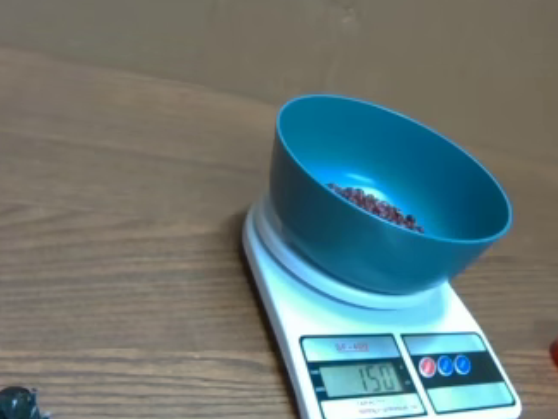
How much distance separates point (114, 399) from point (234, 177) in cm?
24.4

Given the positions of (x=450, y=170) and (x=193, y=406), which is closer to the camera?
(x=193, y=406)

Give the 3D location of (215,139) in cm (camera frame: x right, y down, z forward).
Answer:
(-5.8, -6.5, 53.0)

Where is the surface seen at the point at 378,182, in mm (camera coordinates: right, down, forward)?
(81, -21, 447)

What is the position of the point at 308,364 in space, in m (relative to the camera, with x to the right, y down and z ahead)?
(0.017, 0.087, 0.309)

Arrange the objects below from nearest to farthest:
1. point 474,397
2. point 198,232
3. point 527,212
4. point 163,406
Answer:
point 163,406, point 474,397, point 198,232, point 527,212

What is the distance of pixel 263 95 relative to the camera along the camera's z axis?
0.650m

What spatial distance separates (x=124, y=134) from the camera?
485 millimetres

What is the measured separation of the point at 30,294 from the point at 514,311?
36.7 centimetres

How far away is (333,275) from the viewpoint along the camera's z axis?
34.8 centimetres

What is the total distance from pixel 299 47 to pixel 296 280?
353mm

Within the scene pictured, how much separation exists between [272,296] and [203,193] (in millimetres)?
138

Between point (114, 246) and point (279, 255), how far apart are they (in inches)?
4.19

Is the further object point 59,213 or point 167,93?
point 167,93

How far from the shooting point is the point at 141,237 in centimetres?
38.2

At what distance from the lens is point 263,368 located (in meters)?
0.323

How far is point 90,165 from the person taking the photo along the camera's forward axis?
1.417 ft

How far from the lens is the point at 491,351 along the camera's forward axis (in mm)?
369

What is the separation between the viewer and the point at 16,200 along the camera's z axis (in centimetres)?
37.3

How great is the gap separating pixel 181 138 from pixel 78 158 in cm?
10.3

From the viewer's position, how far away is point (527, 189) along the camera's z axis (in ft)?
2.297

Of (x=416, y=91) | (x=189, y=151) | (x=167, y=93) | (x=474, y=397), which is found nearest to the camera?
(x=474, y=397)

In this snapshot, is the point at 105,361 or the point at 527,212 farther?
the point at 527,212
